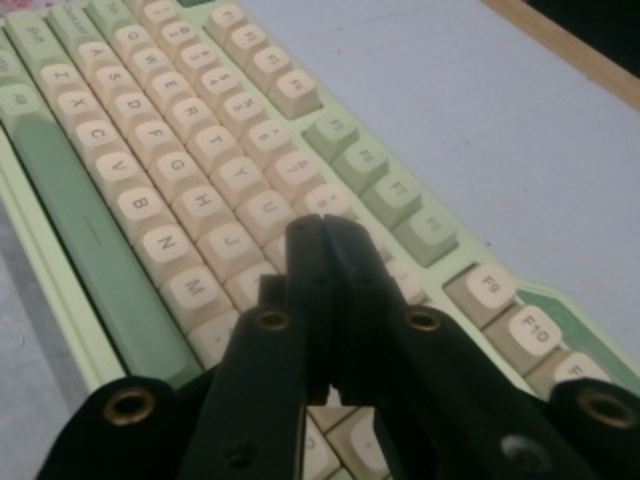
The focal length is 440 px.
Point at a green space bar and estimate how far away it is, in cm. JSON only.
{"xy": [149, 341], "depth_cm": 12.6}
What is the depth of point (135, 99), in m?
0.178
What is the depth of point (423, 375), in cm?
6.1
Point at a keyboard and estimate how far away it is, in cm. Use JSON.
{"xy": [165, 137], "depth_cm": 16.8}
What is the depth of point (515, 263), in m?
0.206
